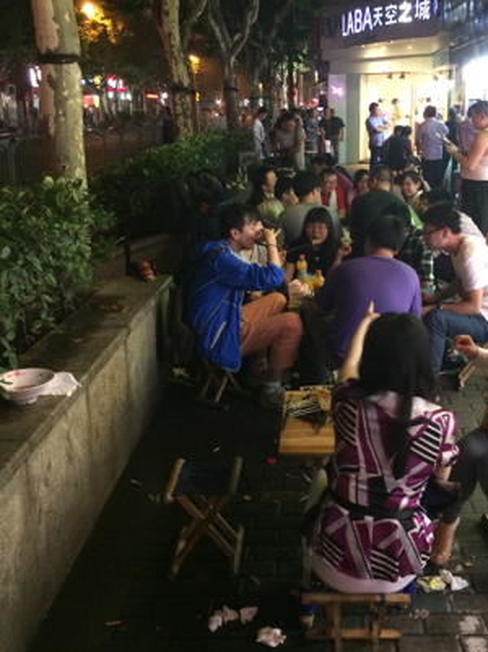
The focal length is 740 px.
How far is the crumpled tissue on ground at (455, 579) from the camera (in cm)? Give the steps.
Edge pixels: (439, 573), (469, 587)
Actual span ~ 16.2 cm
Apparent span = sqrt((469 - 439)**2 + (587 - 573)**2) = 33 px
Depth = focal length * actual span / apparent span = 740 * 16.2 / 33 = 363.3 cm
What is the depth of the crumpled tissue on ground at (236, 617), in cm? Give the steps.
Edge pixels: (207, 622), (258, 609)
Actual span ~ 24.5 cm
Apparent span = sqrt((258 - 207)**2 + (622 - 609)**2) = 53 px
Depth = focal length * actual span / apparent span = 740 * 24.5 / 53 = 342.1 cm
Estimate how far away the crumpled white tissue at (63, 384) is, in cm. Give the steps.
Edge pixels: (44, 387), (80, 387)
Actual span ~ 17.7 cm
Apparent span = 80 - 44 = 36 px
Depth = focal length * actual span / apparent span = 740 * 17.7 / 36 = 363.8 cm
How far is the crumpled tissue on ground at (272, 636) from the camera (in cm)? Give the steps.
Edge pixels: (255, 637), (286, 637)
Actual span ~ 13.8 cm
Apparent span = 286 - 255 = 31 px
Depth = focal length * actual span / apparent span = 740 * 13.8 / 31 = 329.4 cm
